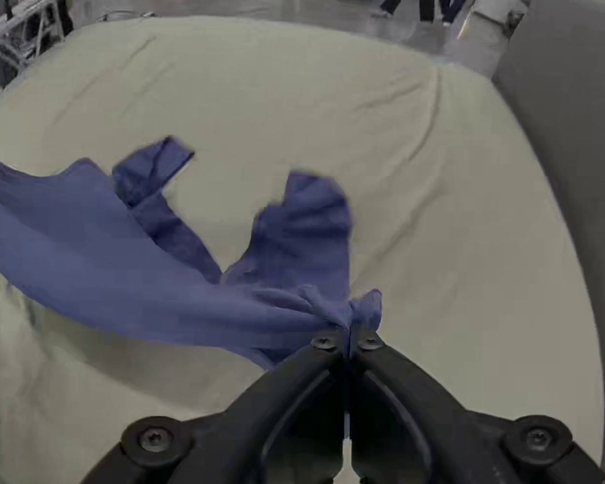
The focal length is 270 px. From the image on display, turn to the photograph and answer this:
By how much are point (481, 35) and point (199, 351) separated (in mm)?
5383

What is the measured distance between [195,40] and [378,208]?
0.761m

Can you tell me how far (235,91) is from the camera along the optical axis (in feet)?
1.752

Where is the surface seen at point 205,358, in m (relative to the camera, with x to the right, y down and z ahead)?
(-0.118, 0.139, 0.302)

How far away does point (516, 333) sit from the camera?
0.323 meters

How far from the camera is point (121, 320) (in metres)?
0.277

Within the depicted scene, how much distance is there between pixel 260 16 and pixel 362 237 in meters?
2.690

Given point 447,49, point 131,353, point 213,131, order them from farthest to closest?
point 447,49 → point 213,131 → point 131,353

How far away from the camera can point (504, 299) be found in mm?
352

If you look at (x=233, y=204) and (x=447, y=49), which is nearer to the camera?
(x=233, y=204)

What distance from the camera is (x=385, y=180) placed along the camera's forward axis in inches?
17.64

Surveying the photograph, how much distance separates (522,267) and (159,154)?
0.671 m

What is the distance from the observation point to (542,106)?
505 mm

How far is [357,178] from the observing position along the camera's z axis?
0.445 m

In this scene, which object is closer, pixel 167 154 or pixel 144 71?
pixel 167 154

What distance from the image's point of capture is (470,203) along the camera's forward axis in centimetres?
44.0

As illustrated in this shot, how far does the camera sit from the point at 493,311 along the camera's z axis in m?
0.342

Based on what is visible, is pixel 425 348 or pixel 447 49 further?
pixel 447 49

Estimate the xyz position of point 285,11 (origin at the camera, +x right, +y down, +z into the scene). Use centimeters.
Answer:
(-26.8, -227.9, 211.3)

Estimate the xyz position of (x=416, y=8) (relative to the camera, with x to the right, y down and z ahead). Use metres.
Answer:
(1.706, -3.725, 3.035)

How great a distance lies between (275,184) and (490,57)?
3.849 metres

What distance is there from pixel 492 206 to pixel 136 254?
603mm

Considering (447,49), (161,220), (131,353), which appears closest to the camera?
(131,353)
